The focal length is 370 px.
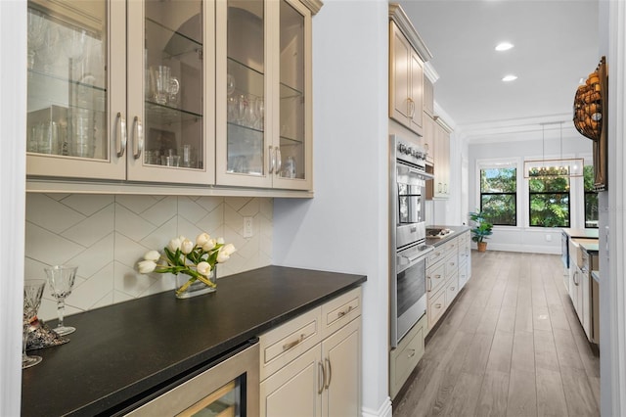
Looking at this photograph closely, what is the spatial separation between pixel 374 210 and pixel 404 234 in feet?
1.46

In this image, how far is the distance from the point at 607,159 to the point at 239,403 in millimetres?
1491

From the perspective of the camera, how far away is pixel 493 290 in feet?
17.7

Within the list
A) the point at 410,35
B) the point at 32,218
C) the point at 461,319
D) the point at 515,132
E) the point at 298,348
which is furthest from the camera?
the point at 515,132

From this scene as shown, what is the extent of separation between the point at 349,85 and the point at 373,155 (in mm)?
422

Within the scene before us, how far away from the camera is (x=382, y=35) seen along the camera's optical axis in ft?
6.64

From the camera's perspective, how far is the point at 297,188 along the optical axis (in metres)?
2.02

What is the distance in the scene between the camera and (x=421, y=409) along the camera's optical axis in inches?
91.8

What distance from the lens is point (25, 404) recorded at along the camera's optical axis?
791mm

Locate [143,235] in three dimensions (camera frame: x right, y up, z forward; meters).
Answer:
(-0.72, -0.11, 1.57)

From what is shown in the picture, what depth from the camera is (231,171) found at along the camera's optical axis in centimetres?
159

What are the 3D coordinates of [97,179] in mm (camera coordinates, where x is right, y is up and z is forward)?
(-651, 87, 1119)

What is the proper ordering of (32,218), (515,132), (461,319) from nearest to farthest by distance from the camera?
1. (32,218)
2. (461,319)
3. (515,132)

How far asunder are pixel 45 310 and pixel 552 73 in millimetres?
5755

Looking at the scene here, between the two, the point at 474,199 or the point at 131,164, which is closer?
the point at 131,164

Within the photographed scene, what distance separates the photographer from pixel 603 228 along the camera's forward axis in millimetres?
1437

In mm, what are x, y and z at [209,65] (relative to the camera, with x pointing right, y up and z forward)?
(-411, 571, 1477)

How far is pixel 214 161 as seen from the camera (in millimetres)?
1501

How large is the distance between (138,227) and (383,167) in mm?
1273

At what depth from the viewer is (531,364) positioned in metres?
2.96

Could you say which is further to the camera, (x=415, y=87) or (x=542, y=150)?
(x=542, y=150)

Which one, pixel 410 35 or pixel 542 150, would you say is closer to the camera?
pixel 410 35

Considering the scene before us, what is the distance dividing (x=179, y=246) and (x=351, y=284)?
2.81ft
